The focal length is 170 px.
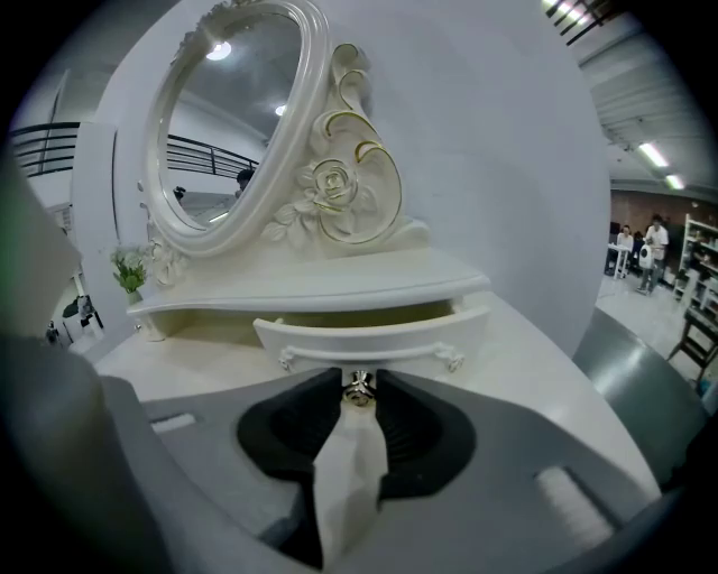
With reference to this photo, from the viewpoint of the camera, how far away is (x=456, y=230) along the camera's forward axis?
0.783ft

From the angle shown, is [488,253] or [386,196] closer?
[386,196]

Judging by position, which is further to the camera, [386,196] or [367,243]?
[367,243]

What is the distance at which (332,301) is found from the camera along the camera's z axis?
0.115m

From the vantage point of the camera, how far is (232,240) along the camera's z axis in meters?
0.241

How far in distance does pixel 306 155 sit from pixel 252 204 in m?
0.107

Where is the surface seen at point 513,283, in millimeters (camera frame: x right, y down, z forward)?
(290, -4, 256)

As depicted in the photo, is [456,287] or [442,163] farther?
[442,163]

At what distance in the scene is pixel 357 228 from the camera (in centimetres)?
22.3

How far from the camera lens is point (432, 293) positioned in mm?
117

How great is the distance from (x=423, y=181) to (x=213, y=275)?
424 millimetres

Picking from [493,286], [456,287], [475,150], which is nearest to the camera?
[456,287]

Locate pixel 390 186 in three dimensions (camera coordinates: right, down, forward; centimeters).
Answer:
(4.0, -12.7, 19.7)

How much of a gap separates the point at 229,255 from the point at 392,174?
0.300 metres

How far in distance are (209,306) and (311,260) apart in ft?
0.504

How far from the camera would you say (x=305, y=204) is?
0.721 feet

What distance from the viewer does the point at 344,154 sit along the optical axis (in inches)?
7.46

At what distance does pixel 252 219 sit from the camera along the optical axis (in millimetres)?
226

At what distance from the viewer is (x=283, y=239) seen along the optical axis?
24.6 cm

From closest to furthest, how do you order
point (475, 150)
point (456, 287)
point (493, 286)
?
point (456, 287) → point (475, 150) → point (493, 286)

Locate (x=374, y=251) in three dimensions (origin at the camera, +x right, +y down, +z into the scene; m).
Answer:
(0.020, -0.048, 0.235)

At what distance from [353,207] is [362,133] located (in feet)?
0.333

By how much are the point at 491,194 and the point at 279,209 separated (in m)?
0.333
